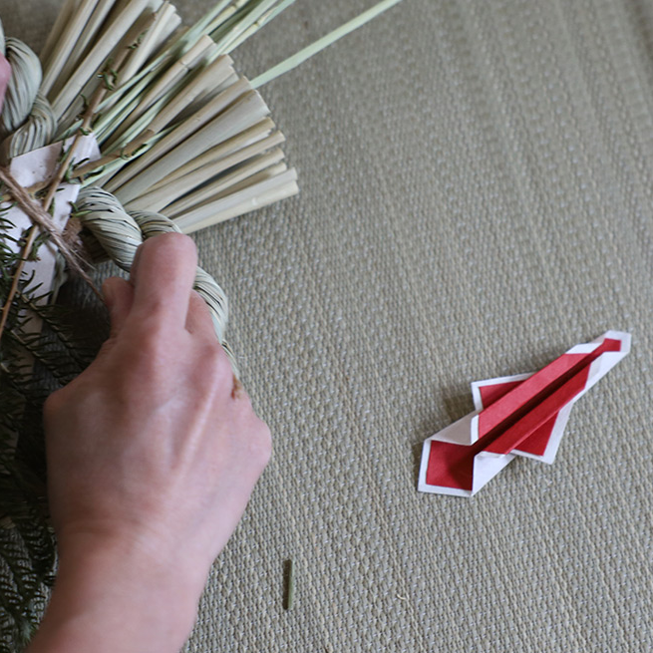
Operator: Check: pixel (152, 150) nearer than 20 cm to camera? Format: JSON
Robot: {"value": false}
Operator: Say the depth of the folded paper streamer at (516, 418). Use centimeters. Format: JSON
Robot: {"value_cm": 41.7}
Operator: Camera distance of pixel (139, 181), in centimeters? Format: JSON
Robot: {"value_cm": 41.5}
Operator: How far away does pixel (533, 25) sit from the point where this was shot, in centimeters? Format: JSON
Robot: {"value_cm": 46.4}
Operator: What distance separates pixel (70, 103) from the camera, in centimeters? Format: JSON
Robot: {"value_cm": 40.7}
